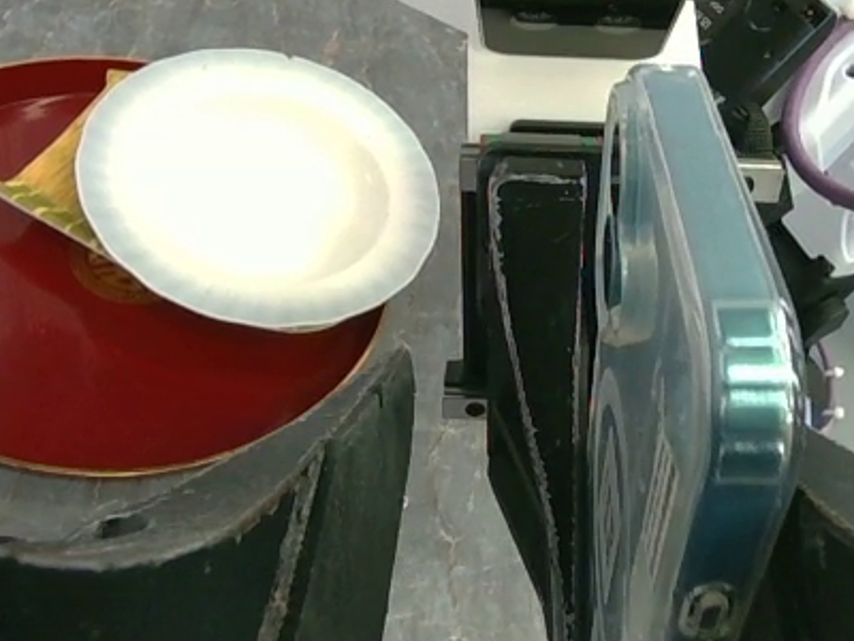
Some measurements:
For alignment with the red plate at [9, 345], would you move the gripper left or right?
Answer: left
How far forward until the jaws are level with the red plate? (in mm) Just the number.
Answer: 162
